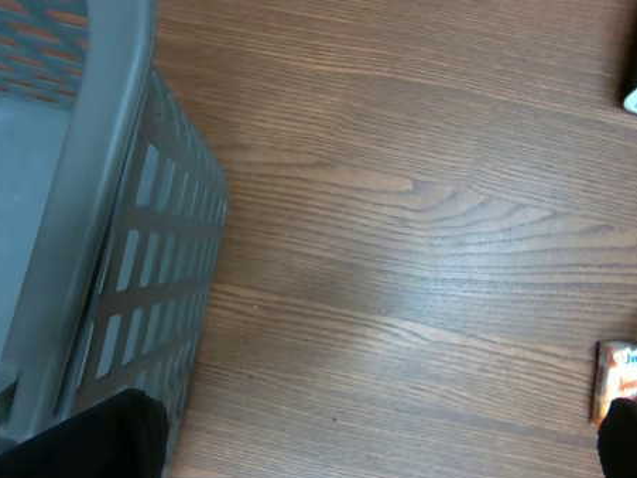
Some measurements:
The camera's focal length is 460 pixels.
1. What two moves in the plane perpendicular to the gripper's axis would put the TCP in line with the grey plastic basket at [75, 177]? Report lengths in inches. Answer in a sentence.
To line the gripper up with the grey plastic basket at [75, 177] in its own frame, it should move 3.0 in to the left and 1.5 in up.
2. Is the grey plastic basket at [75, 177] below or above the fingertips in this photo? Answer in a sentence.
In the photo, the grey plastic basket at [75, 177] is above the fingertips.
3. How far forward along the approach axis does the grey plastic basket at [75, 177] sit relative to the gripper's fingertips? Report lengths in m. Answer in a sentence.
The gripper's remaining advance to be level with the grey plastic basket at [75, 177] is 0.041 m.
